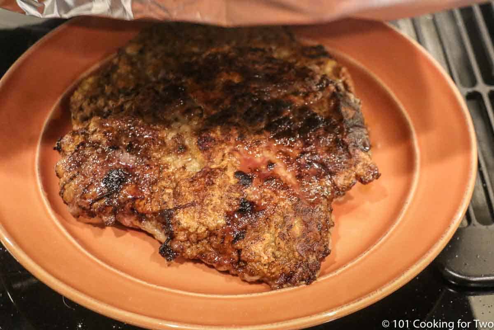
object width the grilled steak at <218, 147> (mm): 173
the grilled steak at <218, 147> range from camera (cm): 37.8
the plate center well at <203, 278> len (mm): 201
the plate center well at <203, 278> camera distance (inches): 14.5
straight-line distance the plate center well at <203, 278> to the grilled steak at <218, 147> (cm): 7.2
